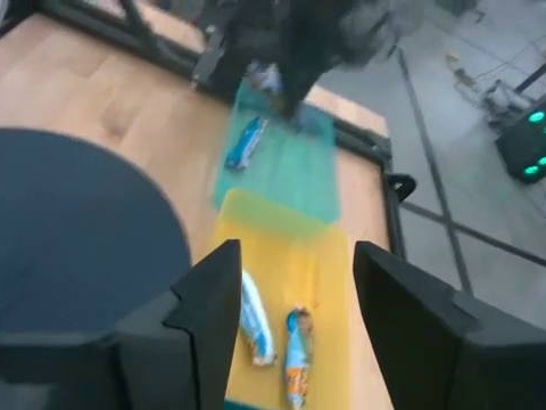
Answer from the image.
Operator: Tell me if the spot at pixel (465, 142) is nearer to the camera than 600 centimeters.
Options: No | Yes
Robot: Yes
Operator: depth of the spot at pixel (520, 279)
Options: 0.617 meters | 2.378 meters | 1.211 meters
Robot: 2.378 meters
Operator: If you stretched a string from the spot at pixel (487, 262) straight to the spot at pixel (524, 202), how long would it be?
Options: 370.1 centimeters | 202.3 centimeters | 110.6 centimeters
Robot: 110.6 centimeters
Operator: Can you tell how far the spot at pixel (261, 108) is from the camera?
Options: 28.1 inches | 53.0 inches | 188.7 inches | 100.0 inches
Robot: 28.1 inches
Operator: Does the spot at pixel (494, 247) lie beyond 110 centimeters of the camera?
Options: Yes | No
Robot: Yes
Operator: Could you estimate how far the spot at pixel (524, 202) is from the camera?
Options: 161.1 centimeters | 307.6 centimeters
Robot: 307.6 centimeters
